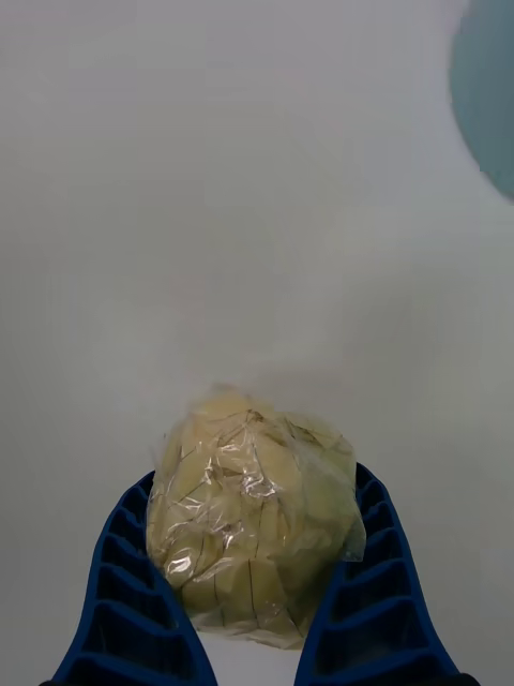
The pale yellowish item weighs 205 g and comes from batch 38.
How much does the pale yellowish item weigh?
205 g
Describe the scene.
Two dark blue ribbed fingers hold a pale yellowish bundle in clear, shiny plastic over a plain whitish surface. Part of a rounded teal object shows at the upper right.
Compute the depth of the point at (251, 525) in camera coordinates. In cm, please.
9.3
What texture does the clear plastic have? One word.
Crinkled
distance camera the surface at (54, 122)
In cm, please.
18.9
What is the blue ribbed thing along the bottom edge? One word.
Gripper
